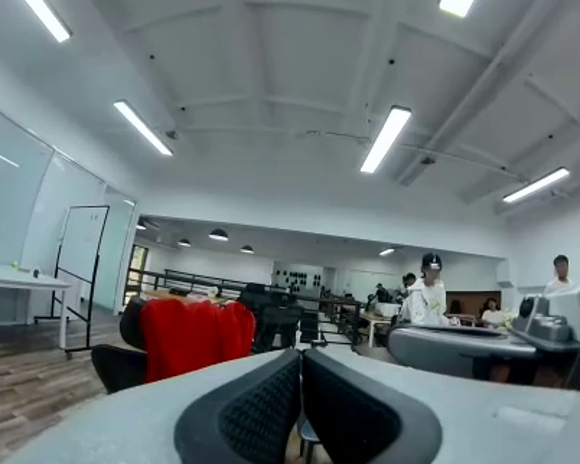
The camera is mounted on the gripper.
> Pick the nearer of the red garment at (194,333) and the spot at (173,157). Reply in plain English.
Looking at the red garment at (194,333) and the spot at (173,157), what sits nearer the lens is the red garment at (194,333).
